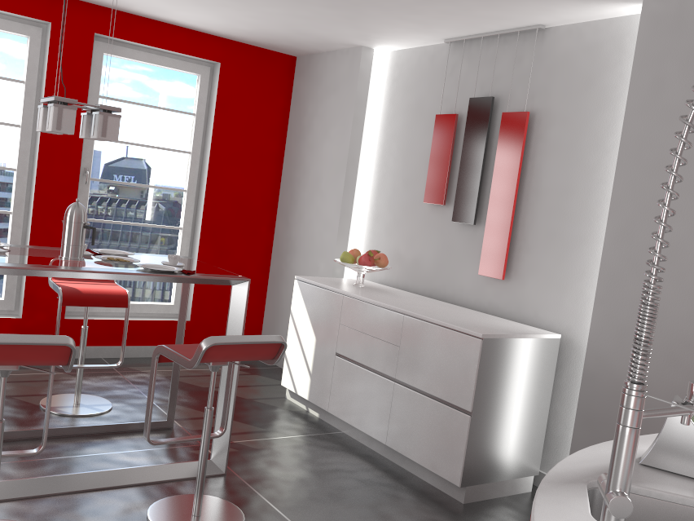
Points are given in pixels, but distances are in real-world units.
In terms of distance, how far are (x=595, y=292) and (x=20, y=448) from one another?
299 centimetres

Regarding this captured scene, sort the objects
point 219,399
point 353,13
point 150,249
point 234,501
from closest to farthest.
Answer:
1. point 234,501
2. point 219,399
3. point 353,13
4. point 150,249

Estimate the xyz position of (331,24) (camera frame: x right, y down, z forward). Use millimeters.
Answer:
(-102, -1585, 4852)

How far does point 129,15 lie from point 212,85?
0.85 meters

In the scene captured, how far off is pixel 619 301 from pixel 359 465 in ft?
5.38

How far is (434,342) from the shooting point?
152 inches

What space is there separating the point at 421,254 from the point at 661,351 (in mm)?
1967

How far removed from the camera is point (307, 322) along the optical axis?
4.88 m

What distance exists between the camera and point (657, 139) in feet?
11.2

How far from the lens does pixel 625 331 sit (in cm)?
349

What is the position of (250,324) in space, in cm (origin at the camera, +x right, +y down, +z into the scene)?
(-84, 55, 625)

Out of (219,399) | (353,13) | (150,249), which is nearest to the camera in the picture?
(219,399)

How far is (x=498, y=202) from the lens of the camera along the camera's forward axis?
4387 millimetres

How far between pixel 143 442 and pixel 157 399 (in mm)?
788

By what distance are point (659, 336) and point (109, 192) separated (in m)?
4.01

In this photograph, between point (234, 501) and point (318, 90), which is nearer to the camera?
point (234, 501)

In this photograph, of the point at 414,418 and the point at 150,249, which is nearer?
the point at 414,418

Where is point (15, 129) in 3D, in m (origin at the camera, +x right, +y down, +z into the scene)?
(-2.35, -0.93, 5.07)

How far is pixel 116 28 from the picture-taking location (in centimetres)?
525

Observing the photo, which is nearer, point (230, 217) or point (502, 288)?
point (502, 288)

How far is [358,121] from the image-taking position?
17.9 feet

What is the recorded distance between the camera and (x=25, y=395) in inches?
174

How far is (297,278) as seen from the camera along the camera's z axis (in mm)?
5018
